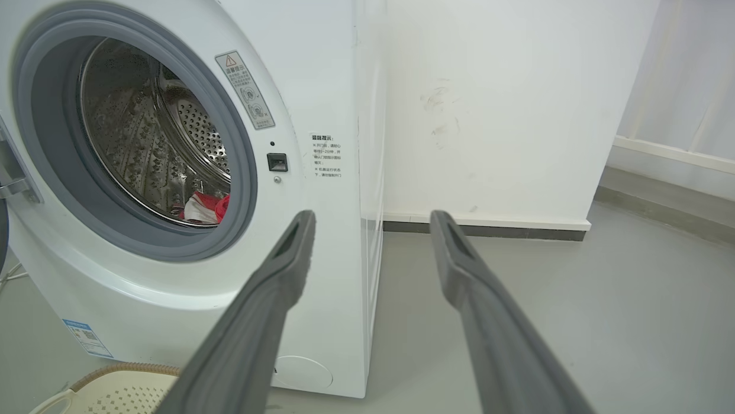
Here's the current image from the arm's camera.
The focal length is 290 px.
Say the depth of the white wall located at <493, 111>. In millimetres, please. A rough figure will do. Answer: 825 millimeters
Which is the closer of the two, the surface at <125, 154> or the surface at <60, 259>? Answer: The surface at <60, 259>
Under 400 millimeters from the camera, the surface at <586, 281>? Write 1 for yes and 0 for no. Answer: 0
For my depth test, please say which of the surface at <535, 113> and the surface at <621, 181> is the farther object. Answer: The surface at <621, 181>
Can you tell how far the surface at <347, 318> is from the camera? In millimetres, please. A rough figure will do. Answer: 435 millimeters
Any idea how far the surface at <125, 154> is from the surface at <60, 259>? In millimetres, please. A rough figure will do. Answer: 218 millimeters
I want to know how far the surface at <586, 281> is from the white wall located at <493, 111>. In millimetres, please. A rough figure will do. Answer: 558 millimeters
